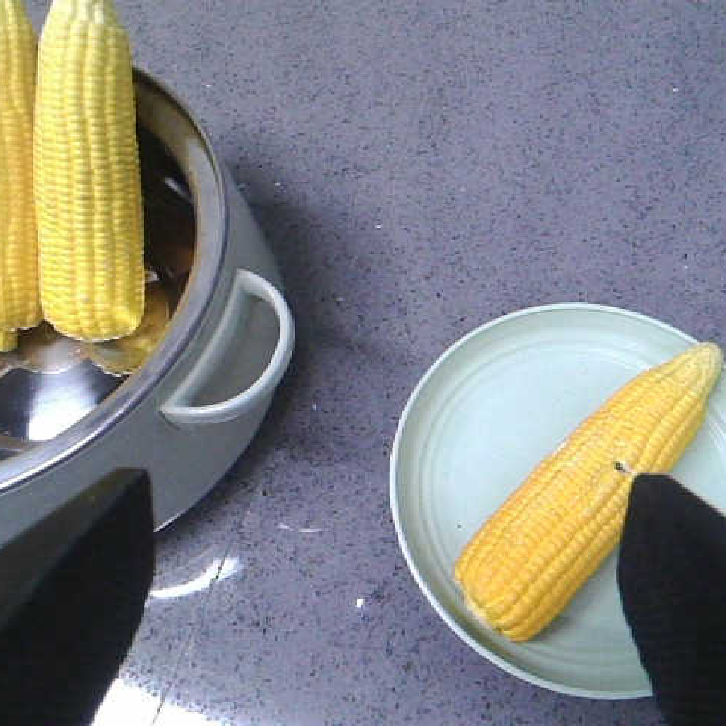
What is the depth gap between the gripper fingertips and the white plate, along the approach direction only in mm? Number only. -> 276
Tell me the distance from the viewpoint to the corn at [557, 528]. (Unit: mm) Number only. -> 342
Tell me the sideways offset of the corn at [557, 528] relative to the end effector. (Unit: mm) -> right 75
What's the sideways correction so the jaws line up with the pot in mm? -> left 200
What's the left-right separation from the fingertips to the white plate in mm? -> right 71
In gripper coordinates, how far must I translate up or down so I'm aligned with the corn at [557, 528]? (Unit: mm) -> down 131
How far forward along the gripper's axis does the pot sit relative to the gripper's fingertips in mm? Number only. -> 262
